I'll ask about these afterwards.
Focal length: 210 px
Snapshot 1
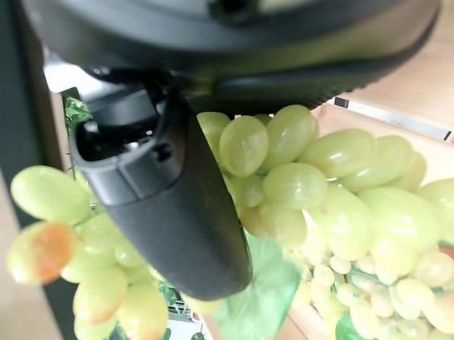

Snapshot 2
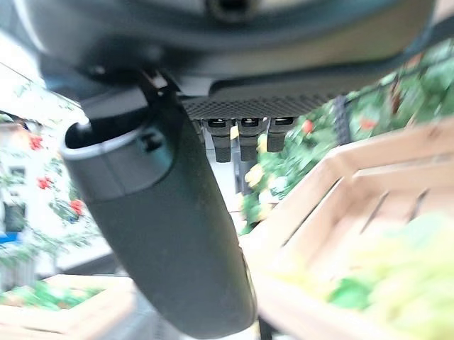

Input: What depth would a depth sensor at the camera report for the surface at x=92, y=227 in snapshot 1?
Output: 0.084 metres
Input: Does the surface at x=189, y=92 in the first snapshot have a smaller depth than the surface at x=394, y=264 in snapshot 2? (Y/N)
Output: Y
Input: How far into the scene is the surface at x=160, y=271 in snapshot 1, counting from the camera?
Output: 0.067 metres
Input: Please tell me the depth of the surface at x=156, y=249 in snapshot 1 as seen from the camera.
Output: 0.062 metres
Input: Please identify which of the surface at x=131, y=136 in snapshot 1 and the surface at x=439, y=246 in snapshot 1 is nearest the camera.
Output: the surface at x=131, y=136 in snapshot 1
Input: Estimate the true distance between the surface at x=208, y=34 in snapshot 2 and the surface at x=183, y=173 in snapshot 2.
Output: 0.032 metres
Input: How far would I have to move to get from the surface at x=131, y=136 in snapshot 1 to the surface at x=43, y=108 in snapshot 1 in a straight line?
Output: 0.056 metres
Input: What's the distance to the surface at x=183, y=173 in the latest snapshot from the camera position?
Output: 0.058 metres
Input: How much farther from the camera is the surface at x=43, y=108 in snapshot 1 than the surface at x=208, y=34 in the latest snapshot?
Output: 0.037 metres
